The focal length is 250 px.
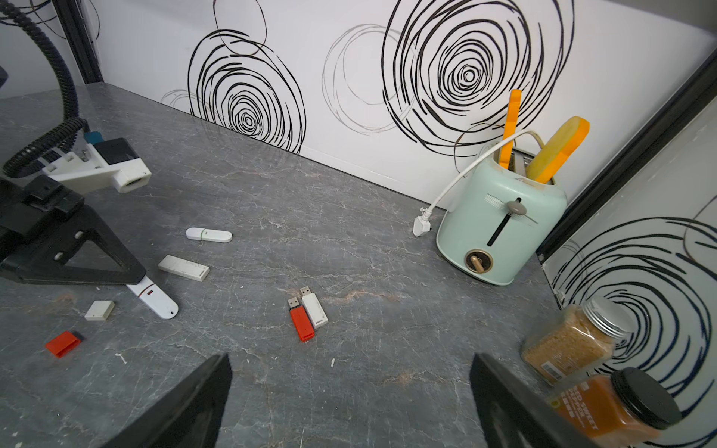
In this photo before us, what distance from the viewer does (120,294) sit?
28.3cm

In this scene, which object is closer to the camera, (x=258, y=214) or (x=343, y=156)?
(x=258, y=214)

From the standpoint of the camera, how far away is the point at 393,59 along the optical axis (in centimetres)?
49.2

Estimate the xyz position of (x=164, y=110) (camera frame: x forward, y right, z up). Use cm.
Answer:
(60.3, -45.0, 25.3)

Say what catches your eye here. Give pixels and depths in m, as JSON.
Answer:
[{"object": "loose small white cover", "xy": [99, 310], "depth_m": 0.259}, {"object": "red cover", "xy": [62, 343], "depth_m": 0.233}, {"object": "white drive", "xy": [314, 308], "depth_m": 0.316}]

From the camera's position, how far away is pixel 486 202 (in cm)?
35.7

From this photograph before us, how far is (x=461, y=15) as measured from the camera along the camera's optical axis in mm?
430

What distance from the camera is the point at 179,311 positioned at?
285 mm

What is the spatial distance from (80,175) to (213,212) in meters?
0.17

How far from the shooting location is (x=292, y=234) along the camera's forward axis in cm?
41.1

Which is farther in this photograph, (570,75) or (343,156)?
(343,156)

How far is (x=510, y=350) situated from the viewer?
34.5 cm

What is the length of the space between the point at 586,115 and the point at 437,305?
42.7 cm

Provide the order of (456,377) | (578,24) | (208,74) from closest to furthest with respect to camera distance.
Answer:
(456,377) < (578,24) < (208,74)

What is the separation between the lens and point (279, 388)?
25.3cm

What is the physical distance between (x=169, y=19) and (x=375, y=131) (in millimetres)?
516

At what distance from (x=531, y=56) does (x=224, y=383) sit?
591mm

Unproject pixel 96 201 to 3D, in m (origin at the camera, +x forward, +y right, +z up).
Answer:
(0.368, -0.375, 0.030)
